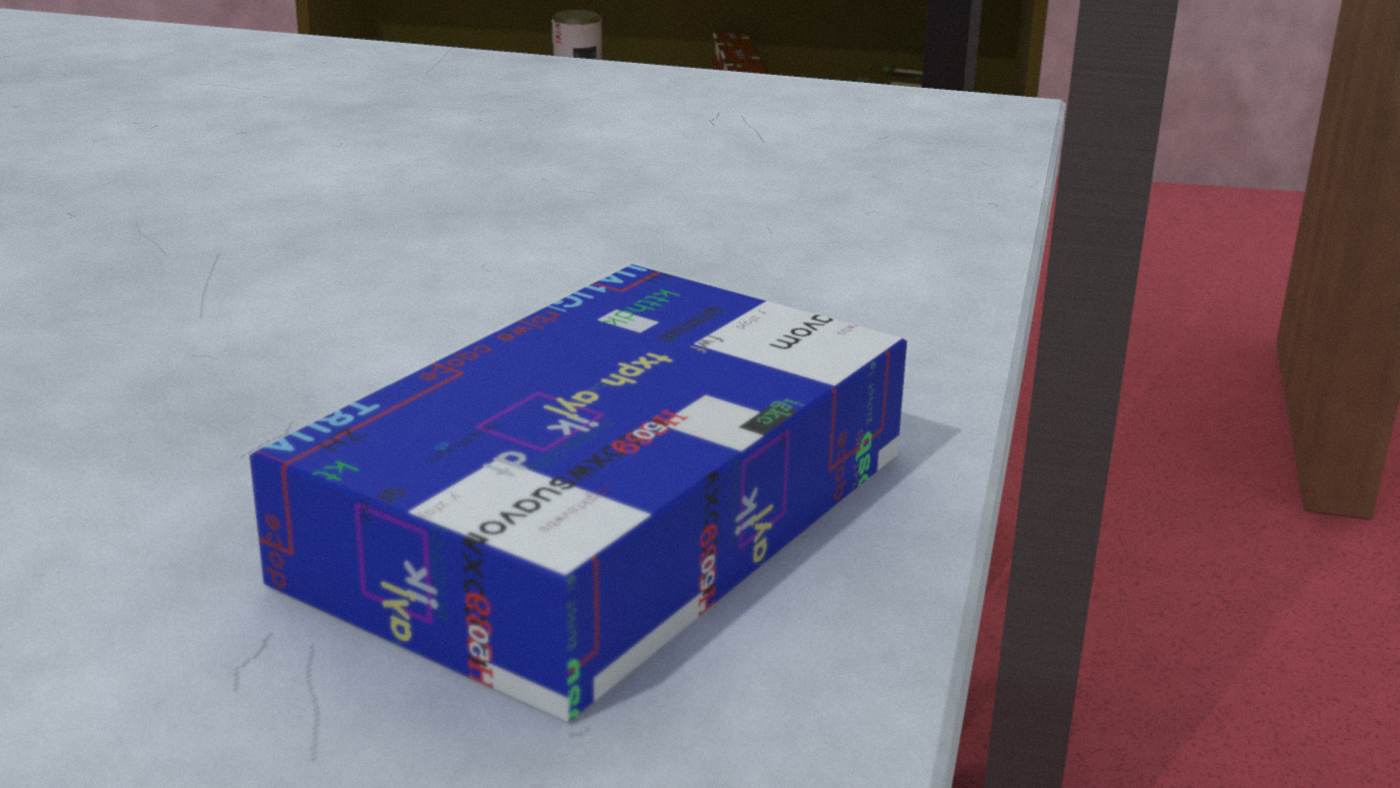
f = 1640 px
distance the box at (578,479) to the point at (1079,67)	90.9 cm.
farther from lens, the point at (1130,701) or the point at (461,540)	The point at (1130,701).
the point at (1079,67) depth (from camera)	111.7 cm.
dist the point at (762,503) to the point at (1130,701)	154.9 cm.
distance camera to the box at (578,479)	28.5 cm.
